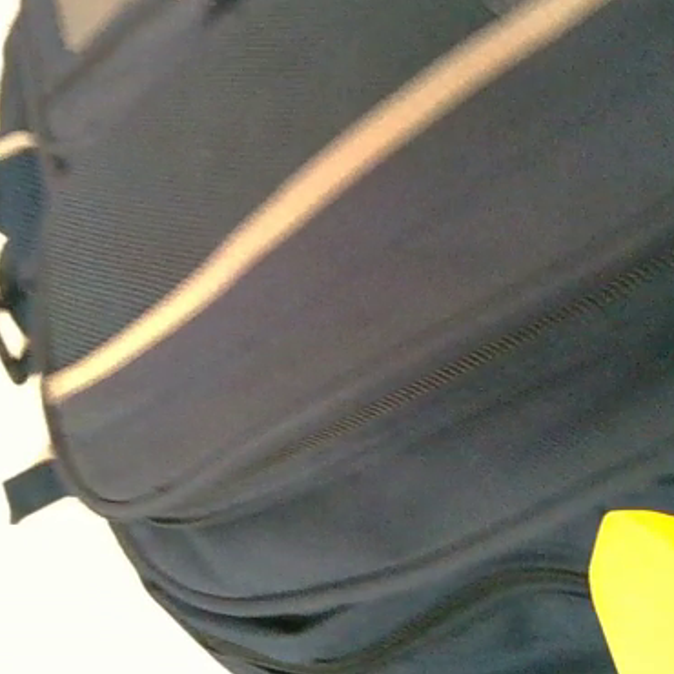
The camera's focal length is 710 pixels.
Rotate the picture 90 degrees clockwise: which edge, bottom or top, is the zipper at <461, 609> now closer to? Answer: bottom
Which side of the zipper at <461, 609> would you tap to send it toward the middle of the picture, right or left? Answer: right
